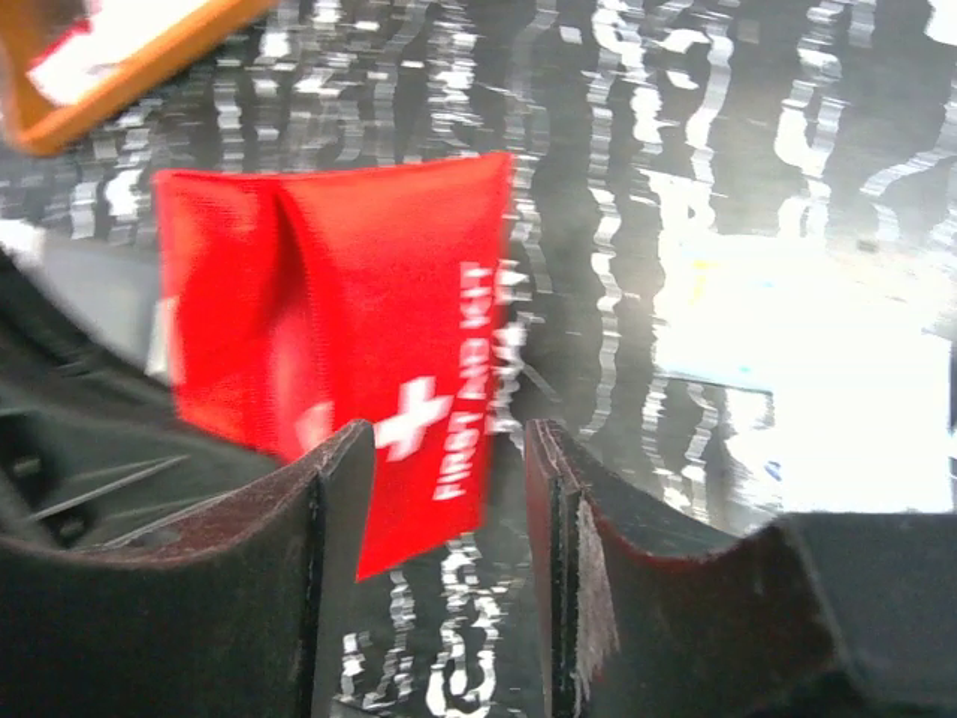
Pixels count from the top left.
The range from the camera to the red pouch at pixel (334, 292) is 174 mm.
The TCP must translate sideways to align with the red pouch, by 34 mm left.
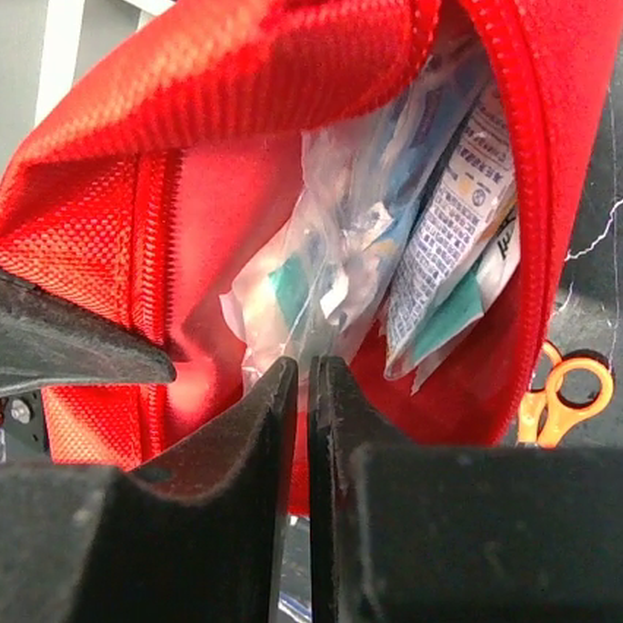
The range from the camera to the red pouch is 101 mm.
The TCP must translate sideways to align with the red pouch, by 27 mm left.
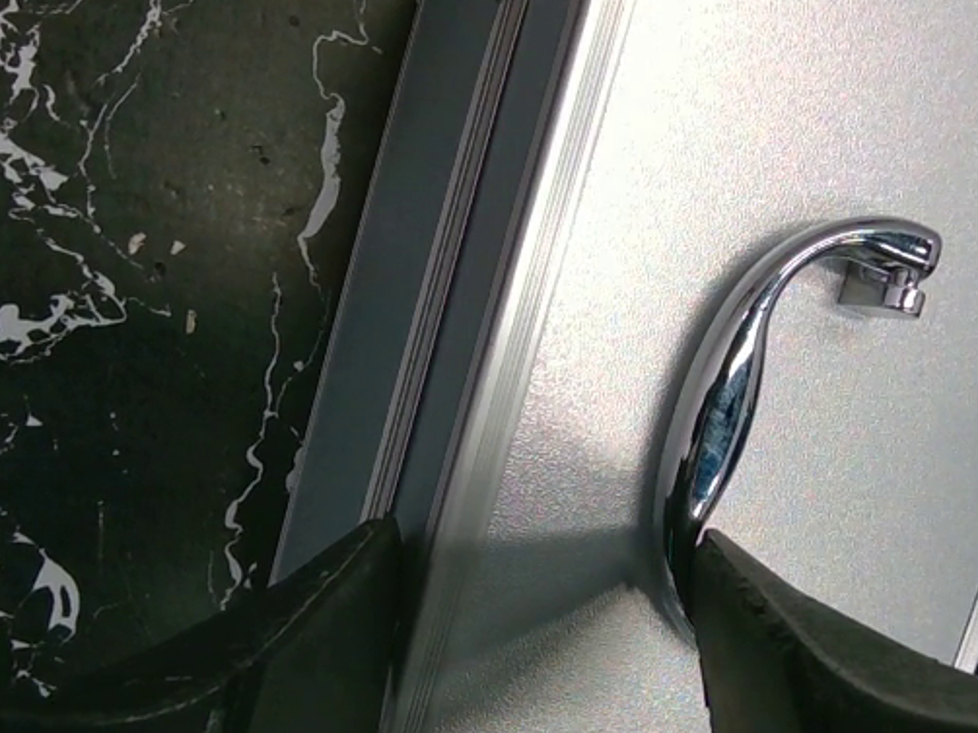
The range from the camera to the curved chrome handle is 145 mm.
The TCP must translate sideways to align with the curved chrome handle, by 67 mm right.
